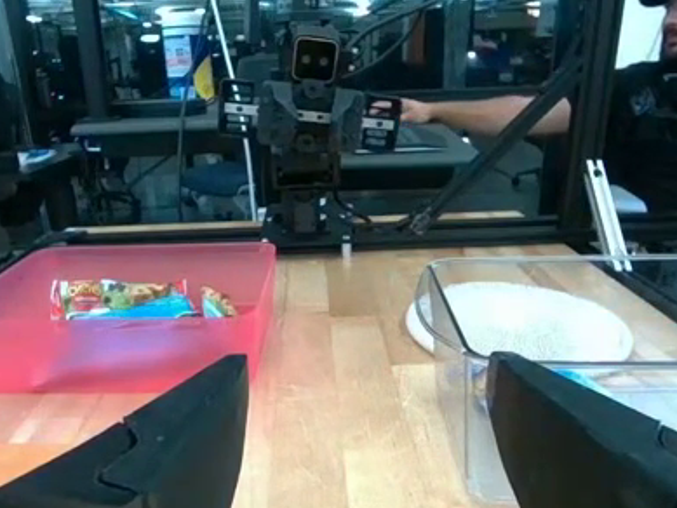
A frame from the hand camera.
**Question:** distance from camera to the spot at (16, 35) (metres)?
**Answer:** The spot at (16, 35) sits about 2.765 metres away.

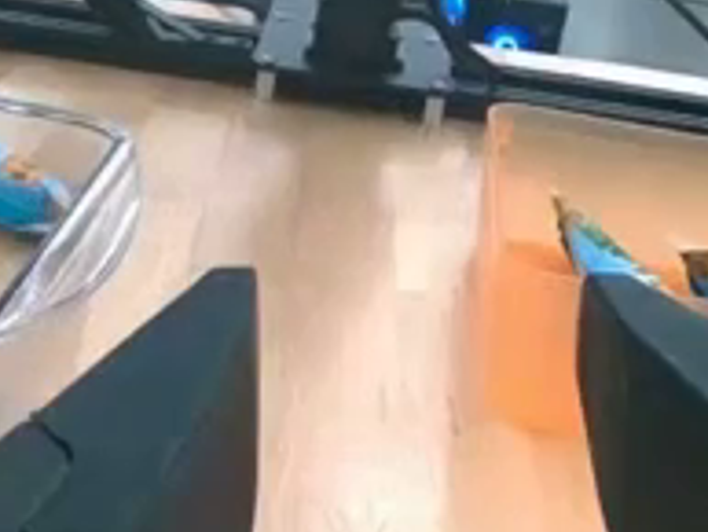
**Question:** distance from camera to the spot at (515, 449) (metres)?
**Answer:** The spot at (515, 449) sits about 0.441 metres away.

